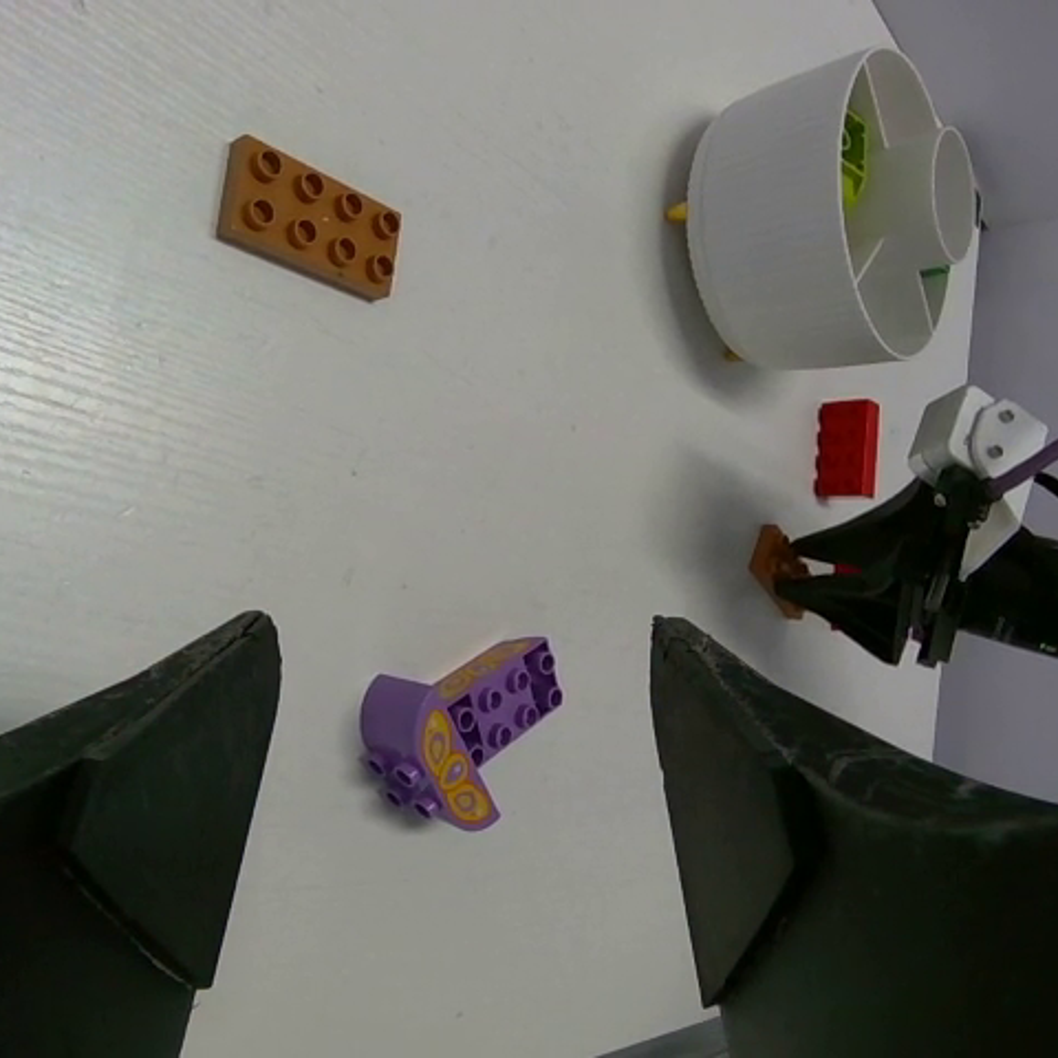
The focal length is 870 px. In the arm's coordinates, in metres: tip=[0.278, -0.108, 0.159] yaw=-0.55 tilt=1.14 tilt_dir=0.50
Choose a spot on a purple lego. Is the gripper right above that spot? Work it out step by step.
Purple lego: at (428, 737)
Where the gripper would land: (102, 602)
Error right in the image ≈ 0.099 m
Error up in the image ≈ -0.048 m
Image right, in the arm's axes = (cos(yaw), sin(yaw)) = (cos(-0.55), sin(-0.55)) = (0.853, -0.523)
Image up, in the arm's axes = (-sin(yaw), cos(yaw)) = (0.523, 0.853)
Move = error right × image right + error up × image up = 0.099 × (0.853, -0.523) + (-0.048) × (0.523, 0.853) = (0.059, -0.093) m
Target = tip + move = (0.278, -0.108) + (0.059, -0.093) = (0.337, -0.201) m
Length of the move = √(0.059² + (-0.093)²) = 0.110 m
Lined up (within 0.02 m)? 0.110 ≥ 0.02, so no
